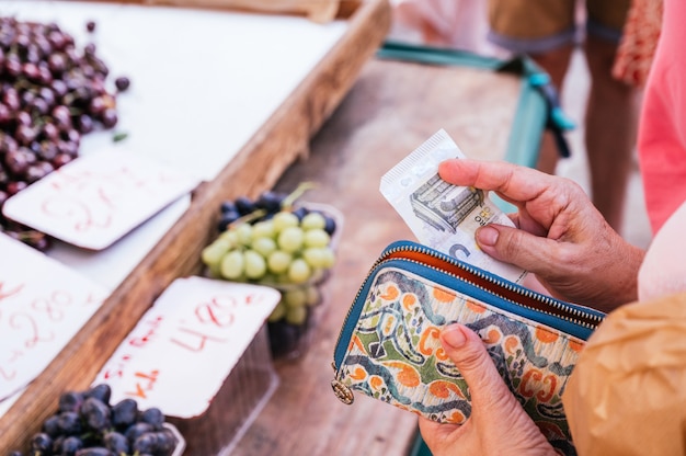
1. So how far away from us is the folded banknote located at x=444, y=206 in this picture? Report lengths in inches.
26.7 inches
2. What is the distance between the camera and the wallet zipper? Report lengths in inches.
25.3 inches
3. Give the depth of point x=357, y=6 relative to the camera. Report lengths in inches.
47.3 inches
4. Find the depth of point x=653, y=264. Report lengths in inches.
21.8 inches
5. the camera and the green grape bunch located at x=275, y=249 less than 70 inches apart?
Yes
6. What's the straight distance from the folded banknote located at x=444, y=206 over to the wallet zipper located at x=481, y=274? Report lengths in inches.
2.3 inches
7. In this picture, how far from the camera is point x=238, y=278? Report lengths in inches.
32.8 inches
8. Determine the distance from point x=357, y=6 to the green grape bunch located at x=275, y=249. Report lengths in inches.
18.1 inches
